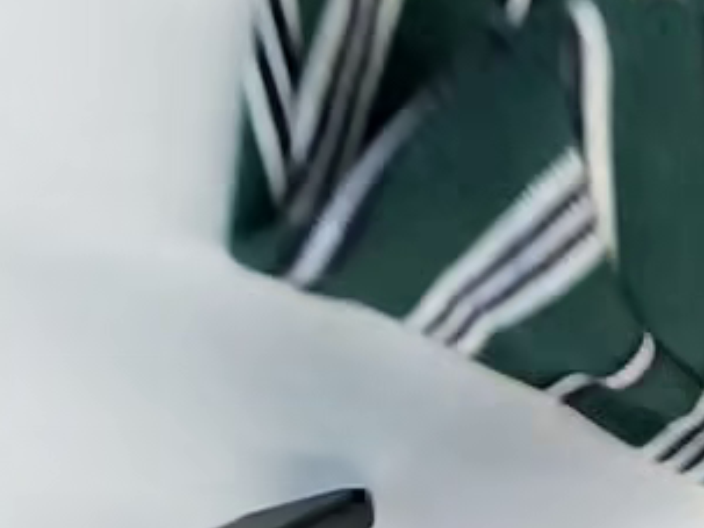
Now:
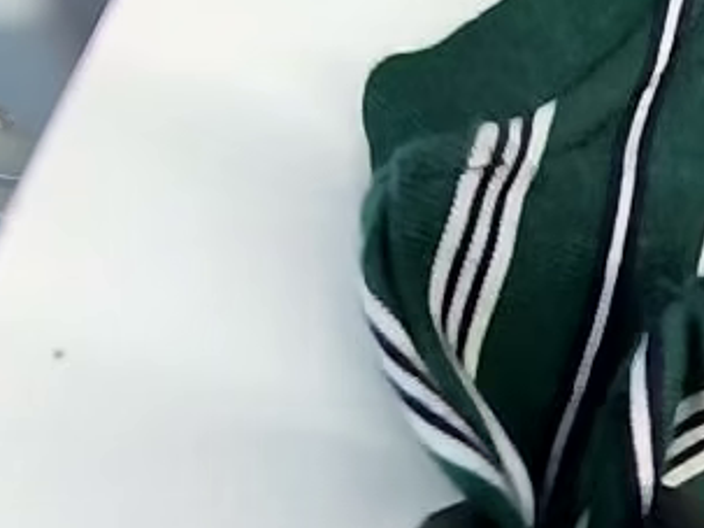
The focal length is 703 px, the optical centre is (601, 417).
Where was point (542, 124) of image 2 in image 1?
out of view
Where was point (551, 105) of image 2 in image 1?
out of view
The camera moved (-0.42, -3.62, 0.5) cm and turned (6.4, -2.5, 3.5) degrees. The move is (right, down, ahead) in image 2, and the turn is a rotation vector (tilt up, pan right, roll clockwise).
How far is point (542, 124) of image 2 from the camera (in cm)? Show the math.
Same point in image 1: out of view, so can't triangulate
Depth: about 11.2 cm
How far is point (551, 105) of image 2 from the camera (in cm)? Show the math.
Same point in image 1: out of view, so can't triangulate
Depth: about 11.4 cm
